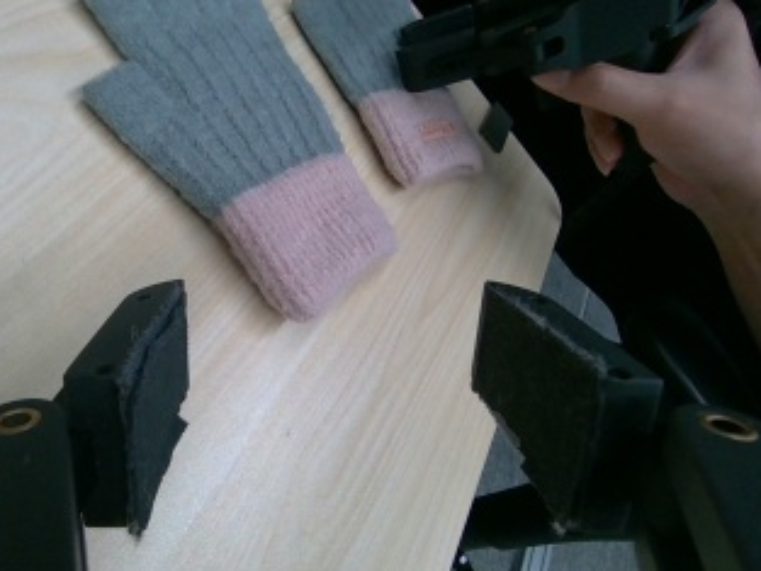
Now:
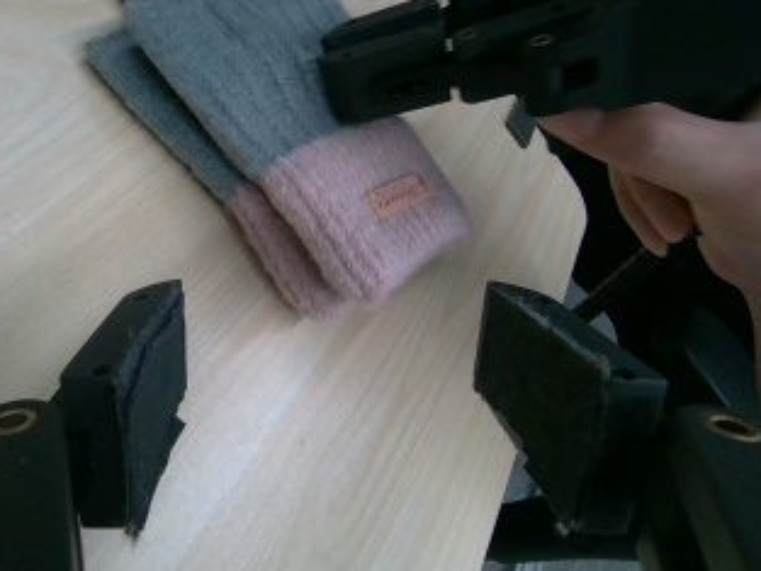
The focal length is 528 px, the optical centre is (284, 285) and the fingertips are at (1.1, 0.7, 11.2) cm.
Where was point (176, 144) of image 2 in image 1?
[166, 172]
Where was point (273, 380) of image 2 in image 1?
[260, 378]
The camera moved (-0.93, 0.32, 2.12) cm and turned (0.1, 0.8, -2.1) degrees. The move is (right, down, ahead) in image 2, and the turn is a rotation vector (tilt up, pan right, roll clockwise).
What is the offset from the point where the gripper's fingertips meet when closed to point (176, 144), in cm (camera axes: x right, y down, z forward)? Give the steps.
Same point in image 1: (166, 172)
Lens distortion: small
Without the rotation = (166, 172) rotated by (-0.1, -0.8, 2.1) degrees = (163, 168)
Disparity in y = 168 − 144 = 24 px
Pixels from centre = 168 − 285 = -117 px
Depth = (focal length × move down − pixels from centre × move ahead) ÷ disparity = (528 × 0.32 − (-117) × 2.12) ÷ 24 = (168.96 − (-248.04)) ÷ 24 = 417 ÷ 24 = 17.4 cm
Right of the camera = (x − centre x) × depth ÷ focal length = (176 − 284) × 17.4 ÷ 528 = -3.6 cm
Down from the camera = (y − centre y) × depth ÷ focal length = (144 − 285) × 17.4 ÷ 528 = -4.6 cm
Offset = (right, down, depth) − fingertips = (-3.6, -4.6, 17.4) − (1.1, 0.7, 11.2) = (-4.7, -5.3, 6.2) cm
Between the fingers? no
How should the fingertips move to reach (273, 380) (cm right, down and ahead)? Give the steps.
Same point in image 1: (260, 378)
Lens distortion: small
Without the rotation = (260, 378) rotated by (-0.1, -0.8, 2.1) degrees = (249, 378)
Disparity in x = 249 − 273 = -24 px
Pixels from centre = 249 − 284 = -35 px
Depth = (focal length × move right − pixels from centre × move ahead) ÷ disparity = (528 × (-0.93) − (-35) × 2.12) ÷ (-24) = (-491.04 − (-74.2)) ÷ (-24) = -416.84 ÷ (-24) = 17.4 cm
Right of the camera = (x − centre x) × depth ÷ focal length = (273 − 284) × 17.4 ÷ 528 = -0.4 cm
Down from the camera = (y − centre y) × depth ÷ focal length = (380 − 285) × 17.4 ÷ 528 = 3.1 cm
Offset = (right, down, depth) − fingertips = (-0.4, 3.1, 17.4) − (1.1, 0.7, 11.2) = (-1.5, 2.4, 6.2) cm
Between the fingers? no
